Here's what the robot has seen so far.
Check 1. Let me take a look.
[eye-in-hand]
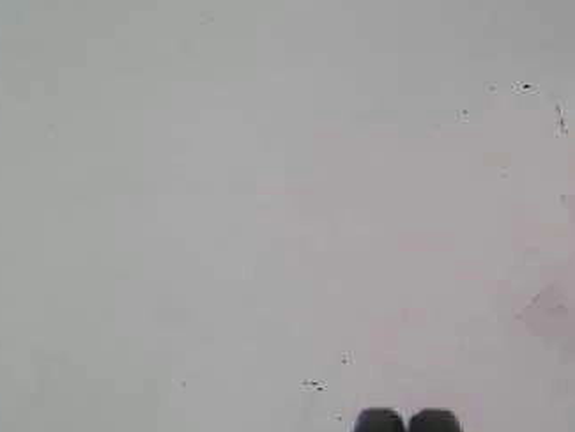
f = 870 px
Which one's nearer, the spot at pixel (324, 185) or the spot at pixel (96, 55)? The spot at pixel (324, 185)
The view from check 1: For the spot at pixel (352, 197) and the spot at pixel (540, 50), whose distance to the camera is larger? The spot at pixel (540, 50)
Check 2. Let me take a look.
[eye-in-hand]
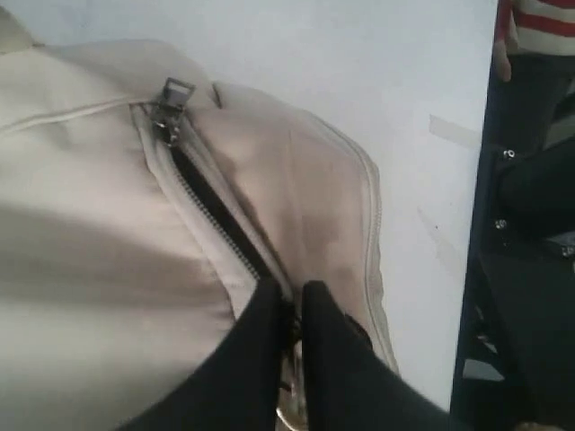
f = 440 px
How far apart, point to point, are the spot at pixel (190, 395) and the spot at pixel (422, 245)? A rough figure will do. About 33 centimeters
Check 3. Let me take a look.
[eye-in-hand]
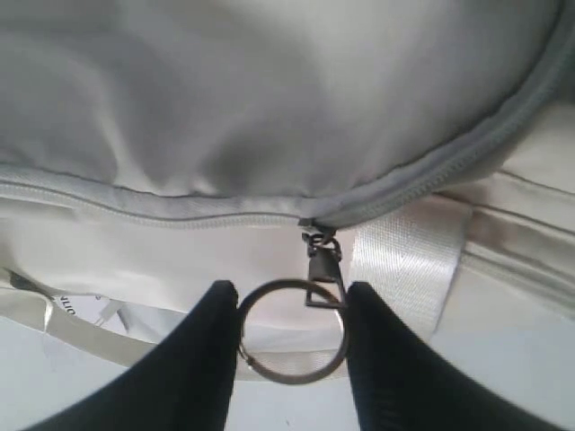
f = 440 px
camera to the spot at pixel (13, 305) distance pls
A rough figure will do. About 25 centimeters
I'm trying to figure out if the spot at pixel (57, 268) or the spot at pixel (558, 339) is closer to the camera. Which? The spot at pixel (57, 268)
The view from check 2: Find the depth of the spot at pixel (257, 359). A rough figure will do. About 8 centimeters
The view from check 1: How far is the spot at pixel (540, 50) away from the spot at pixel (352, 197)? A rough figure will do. About 20 centimeters
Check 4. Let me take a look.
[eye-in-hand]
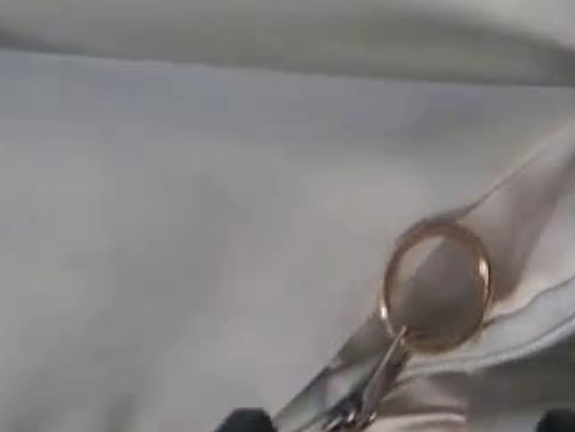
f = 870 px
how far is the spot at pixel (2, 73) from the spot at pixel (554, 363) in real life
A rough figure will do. About 18 centimeters
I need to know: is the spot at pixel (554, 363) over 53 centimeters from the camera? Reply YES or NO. NO
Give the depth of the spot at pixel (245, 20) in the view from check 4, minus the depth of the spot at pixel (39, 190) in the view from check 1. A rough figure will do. -19 centimeters
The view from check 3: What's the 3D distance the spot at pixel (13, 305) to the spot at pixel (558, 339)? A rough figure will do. About 32 centimeters
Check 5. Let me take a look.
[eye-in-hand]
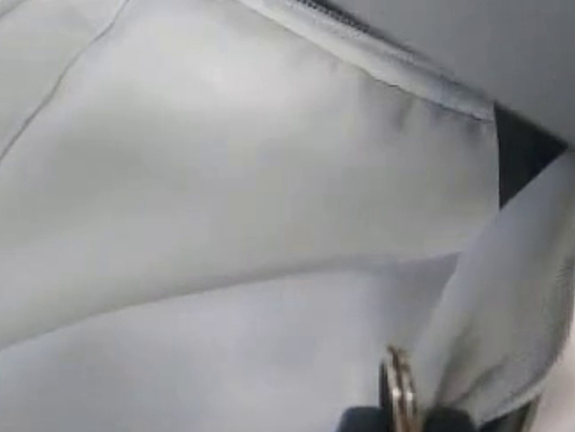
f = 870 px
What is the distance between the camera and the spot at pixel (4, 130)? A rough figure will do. About 26 centimeters
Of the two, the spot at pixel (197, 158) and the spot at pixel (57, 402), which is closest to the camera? The spot at pixel (57, 402)
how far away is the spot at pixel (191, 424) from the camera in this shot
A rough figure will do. About 19 centimeters
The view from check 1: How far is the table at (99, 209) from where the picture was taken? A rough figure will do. About 44 centimeters
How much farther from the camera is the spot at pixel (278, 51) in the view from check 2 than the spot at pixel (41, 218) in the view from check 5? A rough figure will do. 16 centimeters
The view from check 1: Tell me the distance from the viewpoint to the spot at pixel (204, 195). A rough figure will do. About 44 centimeters
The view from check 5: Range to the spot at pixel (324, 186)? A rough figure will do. About 22 centimeters
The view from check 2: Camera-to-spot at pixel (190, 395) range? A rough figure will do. About 7 centimeters
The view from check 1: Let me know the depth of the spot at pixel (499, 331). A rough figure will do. About 33 centimeters
